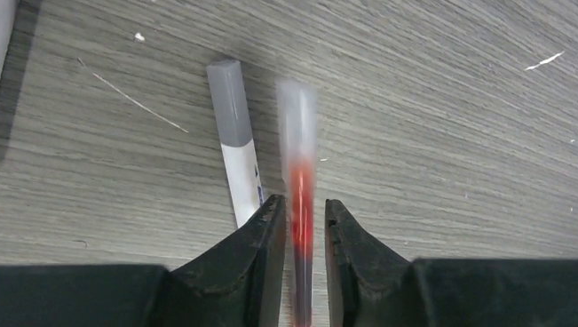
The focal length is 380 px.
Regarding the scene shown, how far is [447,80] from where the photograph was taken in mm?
174

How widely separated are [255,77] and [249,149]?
2.8cm

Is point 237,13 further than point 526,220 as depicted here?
No

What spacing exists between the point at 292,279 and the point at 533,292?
0.540 ft

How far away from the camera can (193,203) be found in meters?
0.160

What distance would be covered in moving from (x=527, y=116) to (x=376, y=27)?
0.352 ft

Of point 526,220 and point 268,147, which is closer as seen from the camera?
point 268,147

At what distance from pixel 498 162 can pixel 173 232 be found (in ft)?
0.561

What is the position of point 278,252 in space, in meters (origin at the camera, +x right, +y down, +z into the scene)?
(-0.003, 0.028, 0.123)

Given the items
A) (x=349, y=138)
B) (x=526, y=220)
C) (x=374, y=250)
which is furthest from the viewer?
(x=526, y=220)

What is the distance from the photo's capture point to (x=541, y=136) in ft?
0.679

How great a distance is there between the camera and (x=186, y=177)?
155 mm

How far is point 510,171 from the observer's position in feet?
0.688

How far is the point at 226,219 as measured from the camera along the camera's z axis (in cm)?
16.8

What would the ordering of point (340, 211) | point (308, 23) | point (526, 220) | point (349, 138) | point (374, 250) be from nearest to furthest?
1. point (374, 250)
2. point (340, 211)
3. point (308, 23)
4. point (349, 138)
5. point (526, 220)

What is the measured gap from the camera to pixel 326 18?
0.147m

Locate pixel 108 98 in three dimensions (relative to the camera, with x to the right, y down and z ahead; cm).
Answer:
(-6.2, -2.3, 13.6)

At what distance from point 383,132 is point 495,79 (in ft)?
0.213

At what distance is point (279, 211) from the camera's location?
12.7cm

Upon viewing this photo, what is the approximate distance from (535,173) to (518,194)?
1.5 cm

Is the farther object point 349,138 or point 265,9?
point 349,138

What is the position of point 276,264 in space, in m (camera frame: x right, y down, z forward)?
(-0.004, 0.031, 0.119)

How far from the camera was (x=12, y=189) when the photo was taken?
138 millimetres
